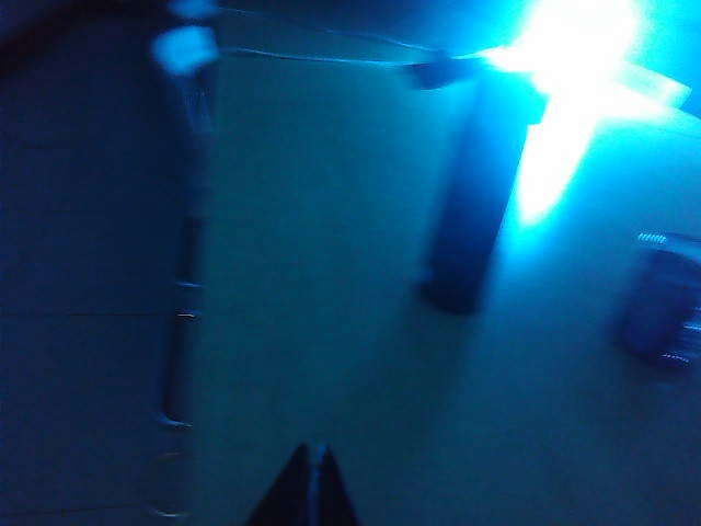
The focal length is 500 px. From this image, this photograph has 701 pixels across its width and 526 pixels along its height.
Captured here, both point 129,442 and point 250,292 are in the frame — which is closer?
point 250,292

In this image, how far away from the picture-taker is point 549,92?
0.37m

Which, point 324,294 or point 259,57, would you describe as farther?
point 259,57

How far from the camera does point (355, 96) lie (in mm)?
1021

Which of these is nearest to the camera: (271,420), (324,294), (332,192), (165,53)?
(271,420)

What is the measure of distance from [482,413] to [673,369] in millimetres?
193

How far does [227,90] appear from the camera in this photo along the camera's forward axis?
936 mm

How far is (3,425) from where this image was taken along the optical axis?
1230mm

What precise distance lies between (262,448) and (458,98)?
3.279 feet

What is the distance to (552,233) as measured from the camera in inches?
24.21

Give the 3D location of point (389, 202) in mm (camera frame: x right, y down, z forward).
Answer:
(37, -79, 629)

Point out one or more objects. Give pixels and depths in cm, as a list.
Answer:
- thermos [473,208]: 40.8 cm

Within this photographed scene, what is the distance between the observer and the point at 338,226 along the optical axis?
1.831 feet

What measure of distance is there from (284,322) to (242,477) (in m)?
0.14

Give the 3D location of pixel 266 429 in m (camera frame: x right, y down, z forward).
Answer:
(-0.059, 0.104, 0.315)

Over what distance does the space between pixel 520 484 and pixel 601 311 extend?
241 mm

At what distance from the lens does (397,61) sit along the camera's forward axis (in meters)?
1.36

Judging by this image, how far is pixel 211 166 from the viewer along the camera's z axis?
25.51 inches
